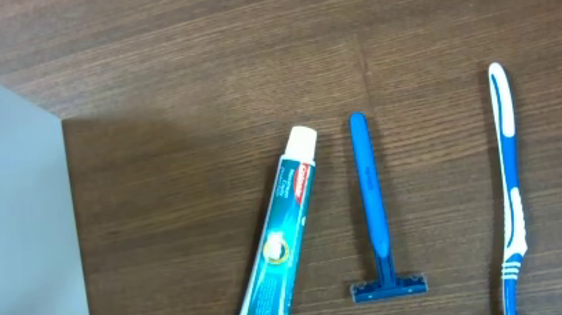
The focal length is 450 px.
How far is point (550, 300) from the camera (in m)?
0.244
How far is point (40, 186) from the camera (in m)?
0.282
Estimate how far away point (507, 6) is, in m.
0.290
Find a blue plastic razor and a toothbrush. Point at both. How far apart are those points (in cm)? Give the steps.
Blue plastic razor: pixel (389, 286), depth ≈ 24.7 cm
Toothbrush: pixel (499, 88), depth ≈ 26.7 cm
Gap in the image plane ≈ 13.4 cm
Depth gap = 26.7 - 24.7 = 2.0 cm
Total distance = √(gap in the image plane² + depth gap²) = √(13.4² + 2.0²) = 13.5 cm
